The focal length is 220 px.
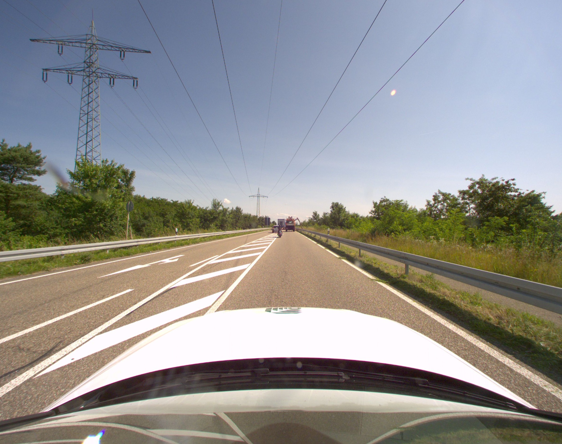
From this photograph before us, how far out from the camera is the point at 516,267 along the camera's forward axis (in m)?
6.28

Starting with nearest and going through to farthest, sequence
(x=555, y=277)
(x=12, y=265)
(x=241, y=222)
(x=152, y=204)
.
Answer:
(x=555, y=277) → (x=12, y=265) → (x=241, y=222) → (x=152, y=204)

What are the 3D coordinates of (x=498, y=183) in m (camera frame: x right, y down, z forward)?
(15.52, -2.73, 15.88)

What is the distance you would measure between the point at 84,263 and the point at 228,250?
649 cm

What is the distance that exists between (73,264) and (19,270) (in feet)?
5.52

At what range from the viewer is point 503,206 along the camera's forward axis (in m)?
16.2

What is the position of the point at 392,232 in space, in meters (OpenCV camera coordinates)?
(9.28, 0.86, 18.51)

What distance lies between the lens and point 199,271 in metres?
7.36

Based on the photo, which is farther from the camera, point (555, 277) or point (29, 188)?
point (29, 188)

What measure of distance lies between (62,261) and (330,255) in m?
11.1

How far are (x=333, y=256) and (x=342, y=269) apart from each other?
306cm

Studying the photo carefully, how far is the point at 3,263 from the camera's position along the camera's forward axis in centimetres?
704

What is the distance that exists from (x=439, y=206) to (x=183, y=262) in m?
25.2

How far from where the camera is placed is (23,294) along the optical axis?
4.95 m

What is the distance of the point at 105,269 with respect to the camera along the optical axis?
771 cm

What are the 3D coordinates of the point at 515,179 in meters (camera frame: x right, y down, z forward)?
(15.74, -2.81, 14.88)

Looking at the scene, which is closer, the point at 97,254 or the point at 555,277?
the point at 555,277

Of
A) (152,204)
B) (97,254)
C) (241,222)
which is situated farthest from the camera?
(152,204)

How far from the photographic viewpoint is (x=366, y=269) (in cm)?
744

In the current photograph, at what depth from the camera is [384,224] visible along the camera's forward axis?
63.9ft

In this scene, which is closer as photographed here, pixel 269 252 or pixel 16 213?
pixel 269 252

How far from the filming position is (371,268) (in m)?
7.35

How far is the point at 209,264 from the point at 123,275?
9.12 feet
